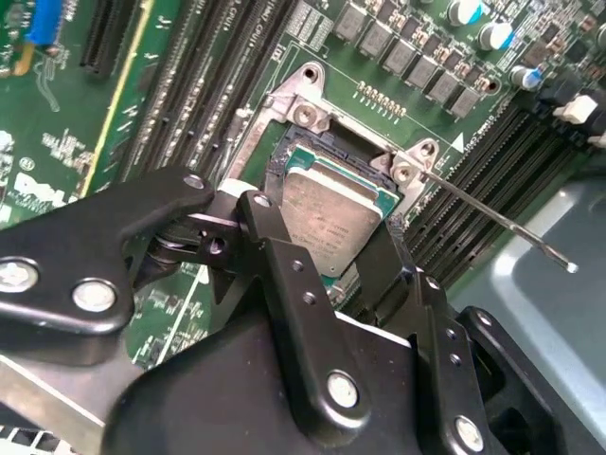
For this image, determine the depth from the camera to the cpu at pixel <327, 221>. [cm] About 15.1 cm.
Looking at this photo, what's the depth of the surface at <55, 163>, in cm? Looks like 15.2 cm.
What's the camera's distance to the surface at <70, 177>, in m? Its depth is about 0.155 m.
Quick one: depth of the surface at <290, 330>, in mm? 70 mm.
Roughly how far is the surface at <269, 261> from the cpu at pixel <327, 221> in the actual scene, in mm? Close to 68 mm.
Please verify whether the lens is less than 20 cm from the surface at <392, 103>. yes
